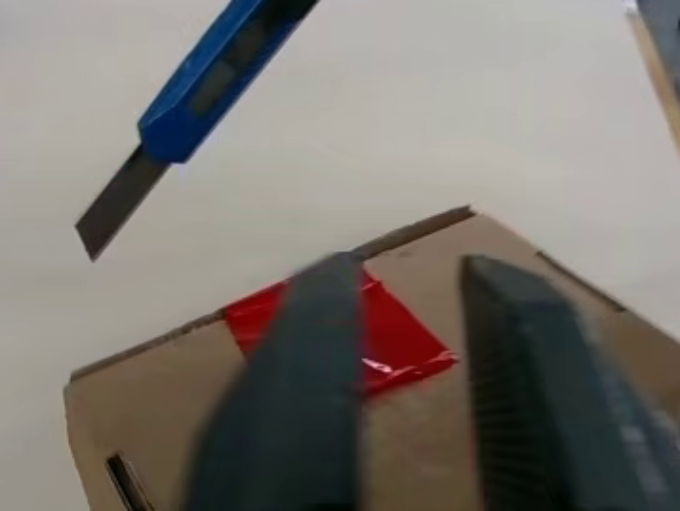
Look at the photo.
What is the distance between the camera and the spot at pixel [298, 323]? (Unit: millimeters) Roughly 78mm.
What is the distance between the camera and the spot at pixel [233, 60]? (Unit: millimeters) Roughly 136mm.
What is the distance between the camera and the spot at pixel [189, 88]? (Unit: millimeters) Roughly 137mm.
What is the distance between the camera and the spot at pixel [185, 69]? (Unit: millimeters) Roughly 140mm.
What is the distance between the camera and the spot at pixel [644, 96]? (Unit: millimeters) Roughly 474mm.
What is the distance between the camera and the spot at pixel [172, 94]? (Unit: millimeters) Roughly 139mm.
